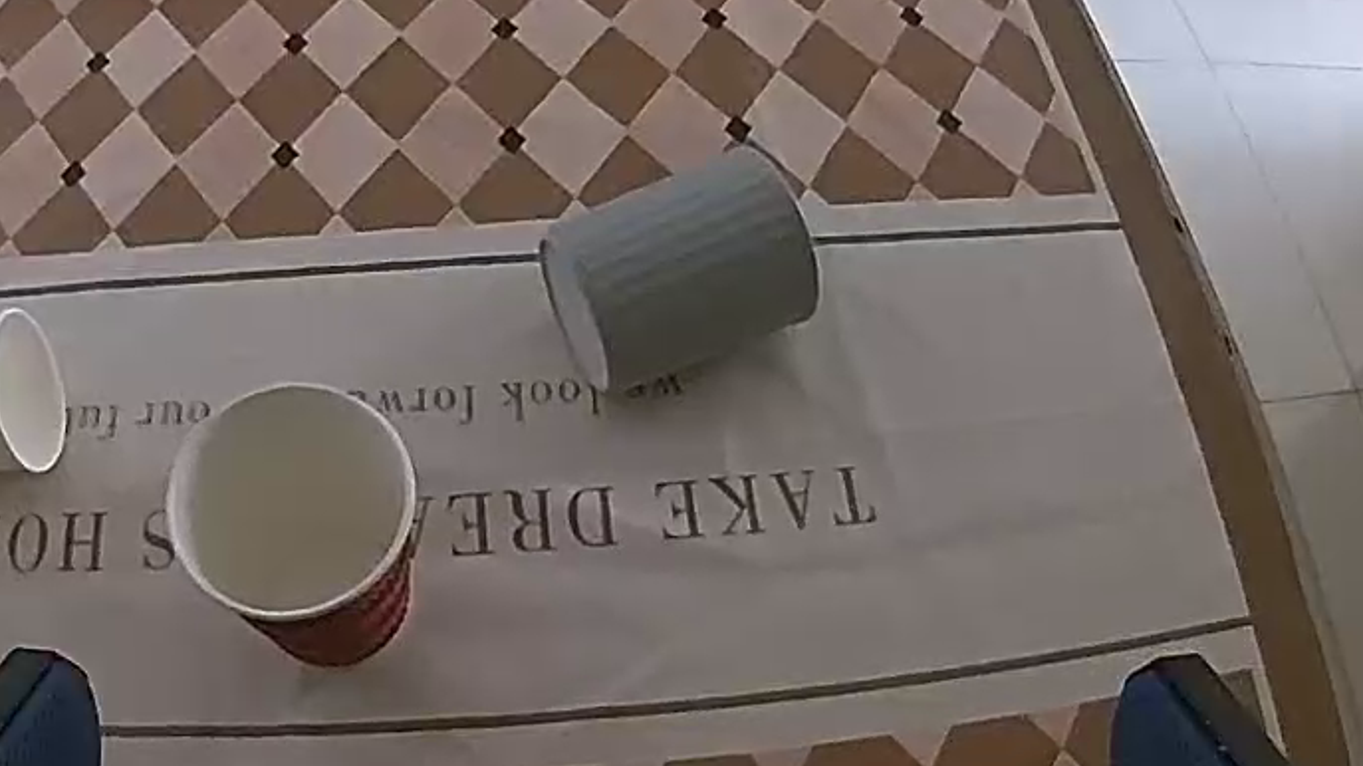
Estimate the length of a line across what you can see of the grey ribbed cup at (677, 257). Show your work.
True size ≈ 8.0 cm
Edge pixels: (649, 187), (718, 358)
Size in the image = sqrt((718 - 649)^2 + (358 - 187)^2) = 184 px
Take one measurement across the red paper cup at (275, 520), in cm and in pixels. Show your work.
True size ≈ 9.0 cm
Edge pixels: (168, 508), (414, 536)
Size in the image = sqrt((414 - 168)^2 + (536 - 508)^2) = 248 px
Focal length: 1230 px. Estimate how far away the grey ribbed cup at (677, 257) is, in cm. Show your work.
Depth = focal length * true size / size in the image = 1230 * 8.0 / 184 = 53.5 cm
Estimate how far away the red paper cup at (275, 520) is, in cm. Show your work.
Depth = focal length * true size / size in the image = 1230 * 9.0 / 248 = 44.6 cm
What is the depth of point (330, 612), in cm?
39.6
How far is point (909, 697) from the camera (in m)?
0.488
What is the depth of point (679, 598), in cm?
51.2
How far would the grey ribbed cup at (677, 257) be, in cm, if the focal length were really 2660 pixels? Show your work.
Depth = focal length * true size / size in the image = 2660 * 8.0 / 184 = 115.7 cm
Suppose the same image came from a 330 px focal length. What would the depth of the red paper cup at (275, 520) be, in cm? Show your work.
Depth = focal length * true size / size in the image = 330 * 9.0 / 248 = 12.0 cm
